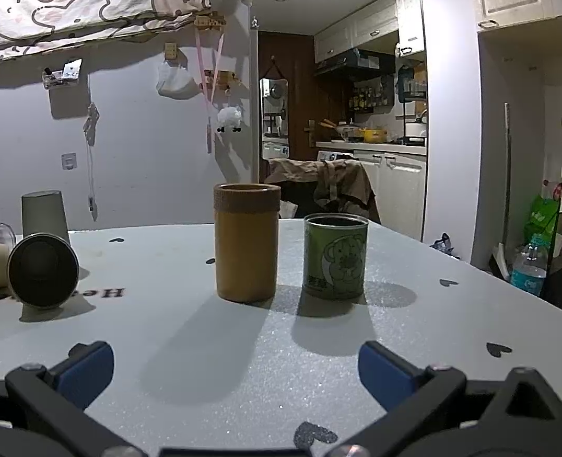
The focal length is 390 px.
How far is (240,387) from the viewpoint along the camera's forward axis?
0.855 feet

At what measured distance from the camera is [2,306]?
0.357 metres

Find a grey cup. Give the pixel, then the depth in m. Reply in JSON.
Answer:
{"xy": [44, 216], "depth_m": 0.461}

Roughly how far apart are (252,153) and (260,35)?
2482 mm

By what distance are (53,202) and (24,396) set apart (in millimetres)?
485

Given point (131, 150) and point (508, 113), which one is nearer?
point (131, 150)

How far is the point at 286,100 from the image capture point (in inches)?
139.56

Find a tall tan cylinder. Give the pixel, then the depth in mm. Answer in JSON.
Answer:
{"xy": [245, 249], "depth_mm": 406}

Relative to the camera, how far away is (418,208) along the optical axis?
216.8 centimetres

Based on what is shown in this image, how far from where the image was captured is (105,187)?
127.4cm

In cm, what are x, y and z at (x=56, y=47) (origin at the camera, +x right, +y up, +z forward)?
(-75.2, 64.3, 107.2)

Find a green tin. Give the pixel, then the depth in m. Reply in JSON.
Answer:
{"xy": [336, 255], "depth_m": 0.414}

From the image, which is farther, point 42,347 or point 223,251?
point 223,251

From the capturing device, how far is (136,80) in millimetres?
1222

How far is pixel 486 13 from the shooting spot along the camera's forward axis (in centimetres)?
139.0

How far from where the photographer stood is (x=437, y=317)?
37.7 cm

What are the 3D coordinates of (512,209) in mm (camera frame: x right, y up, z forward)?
(1179, 107, 1717)

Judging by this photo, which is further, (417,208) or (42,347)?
(417,208)

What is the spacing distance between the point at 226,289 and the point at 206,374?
0.491ft

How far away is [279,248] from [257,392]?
0.379 meters
